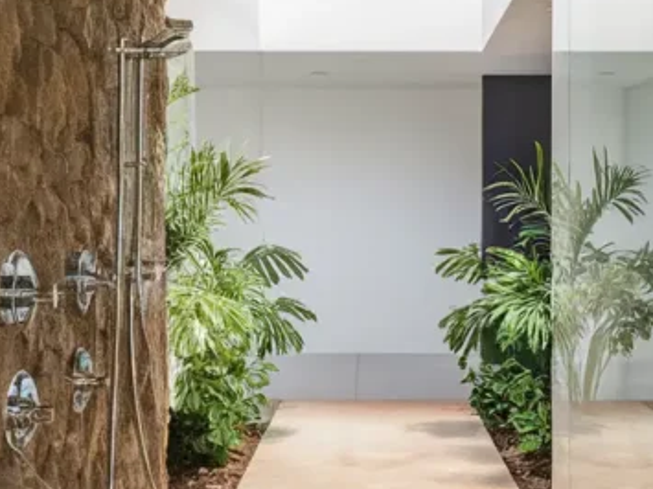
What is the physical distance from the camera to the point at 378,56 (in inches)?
246

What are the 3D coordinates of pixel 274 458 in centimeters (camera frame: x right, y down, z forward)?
(-25, 105, 555)

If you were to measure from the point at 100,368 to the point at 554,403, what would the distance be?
1.73 meters

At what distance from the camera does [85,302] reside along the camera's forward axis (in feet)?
9.14

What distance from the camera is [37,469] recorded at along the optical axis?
243 centimetres

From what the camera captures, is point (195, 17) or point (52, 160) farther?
point (195, 17)

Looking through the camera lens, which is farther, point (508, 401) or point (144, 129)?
point (508, 401)

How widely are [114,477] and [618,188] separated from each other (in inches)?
60.7

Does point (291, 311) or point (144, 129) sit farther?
point (291, 311)

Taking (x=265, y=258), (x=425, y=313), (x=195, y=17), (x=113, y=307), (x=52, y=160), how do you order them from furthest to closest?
1. (x=425, y=313)
2. (x=265, y=258)
3. (x=195, y=17)
4. (x=113, y=307)
5. (x=52, y=160)

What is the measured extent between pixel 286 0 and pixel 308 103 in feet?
2.84

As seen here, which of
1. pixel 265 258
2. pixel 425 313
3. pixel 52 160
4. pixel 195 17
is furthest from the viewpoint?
pixel 425 313

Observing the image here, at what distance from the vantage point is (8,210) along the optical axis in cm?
226

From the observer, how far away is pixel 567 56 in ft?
12.2

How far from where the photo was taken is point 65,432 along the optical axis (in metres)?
2.65

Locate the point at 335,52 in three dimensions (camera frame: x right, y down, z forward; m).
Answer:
(0.05, -1.03, 6.10)

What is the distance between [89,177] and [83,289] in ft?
1.02

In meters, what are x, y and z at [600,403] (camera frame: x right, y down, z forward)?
(0.77, 0.45, 3.16)

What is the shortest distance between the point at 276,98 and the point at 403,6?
90 cm

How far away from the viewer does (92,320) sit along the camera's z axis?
2.90 meters

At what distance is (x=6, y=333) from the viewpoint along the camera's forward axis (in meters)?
2.24

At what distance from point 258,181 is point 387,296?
118 cm

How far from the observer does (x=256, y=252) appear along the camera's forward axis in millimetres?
5658
